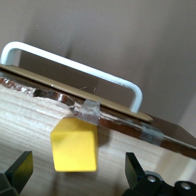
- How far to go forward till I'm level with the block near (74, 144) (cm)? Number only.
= 0.8
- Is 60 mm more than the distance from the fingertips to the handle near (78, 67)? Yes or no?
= No.
